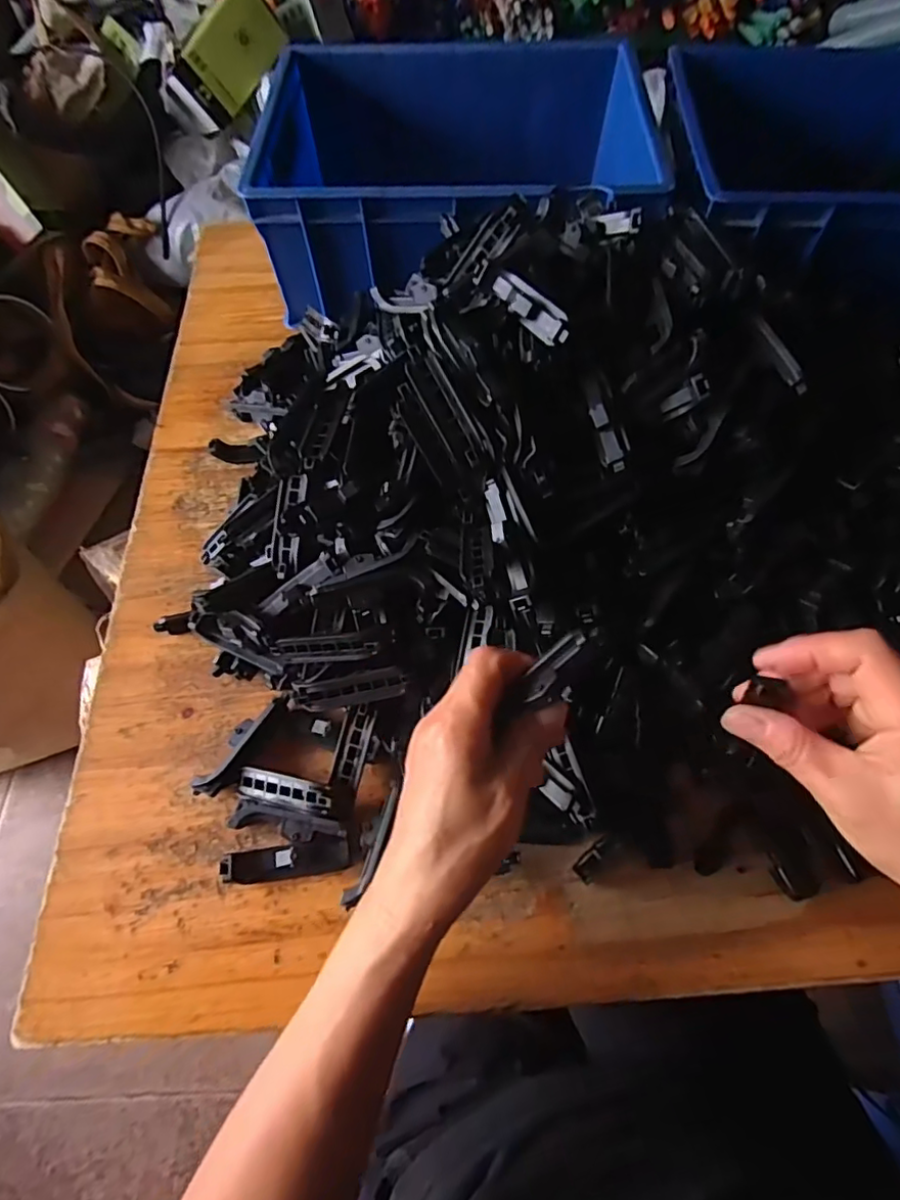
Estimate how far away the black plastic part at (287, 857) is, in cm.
33.0
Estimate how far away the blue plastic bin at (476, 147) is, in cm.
55.3
